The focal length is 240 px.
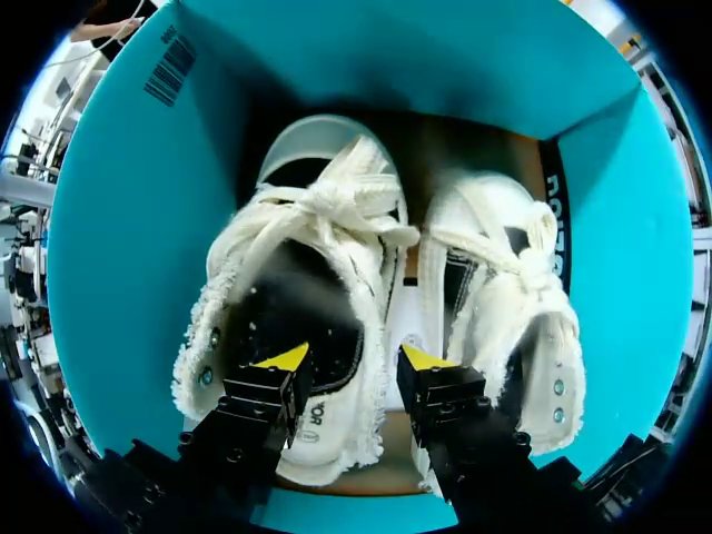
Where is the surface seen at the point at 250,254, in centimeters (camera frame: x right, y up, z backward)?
(-4.1, 0.4, -8.6)

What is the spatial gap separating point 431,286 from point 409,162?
94 mm

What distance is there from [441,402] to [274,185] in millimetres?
124

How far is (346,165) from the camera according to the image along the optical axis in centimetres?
9.6

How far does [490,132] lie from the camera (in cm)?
16.2

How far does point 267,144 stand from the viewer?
0.164 metres

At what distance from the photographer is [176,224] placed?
0.273 feet

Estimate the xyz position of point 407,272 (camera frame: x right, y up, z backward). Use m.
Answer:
(0.038, -0.006, -0.173)

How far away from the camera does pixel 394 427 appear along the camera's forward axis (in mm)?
166

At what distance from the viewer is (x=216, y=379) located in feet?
0.262

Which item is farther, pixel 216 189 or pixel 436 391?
pixel 216 189

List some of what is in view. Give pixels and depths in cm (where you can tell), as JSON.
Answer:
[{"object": "teal cardboard shoebox", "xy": [124, 223]}, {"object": "frayed white canvas shoe", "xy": [324, 223], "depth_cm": 8.6}]

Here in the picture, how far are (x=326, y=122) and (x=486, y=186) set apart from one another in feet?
0.324

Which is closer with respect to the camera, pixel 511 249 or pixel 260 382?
pixel 260 382

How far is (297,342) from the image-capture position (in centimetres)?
10.6

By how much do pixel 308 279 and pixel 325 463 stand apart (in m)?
0.147

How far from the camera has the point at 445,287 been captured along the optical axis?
0.424 ft

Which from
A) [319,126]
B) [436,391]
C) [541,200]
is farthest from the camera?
[541,200]
